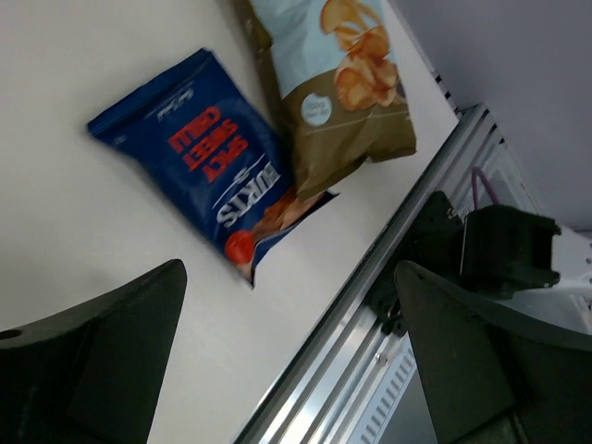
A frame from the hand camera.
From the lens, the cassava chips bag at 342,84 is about 318 millimeters away.
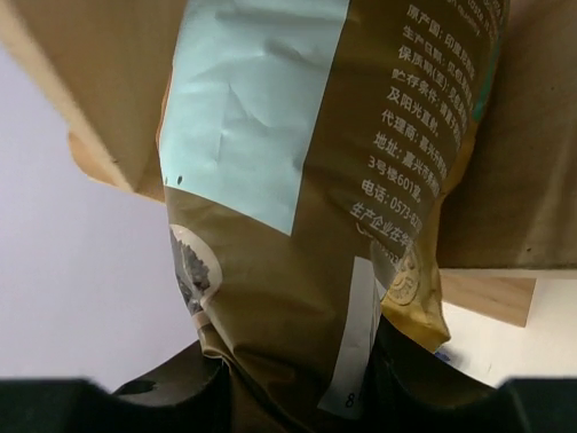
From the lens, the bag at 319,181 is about 93 millimeters away.
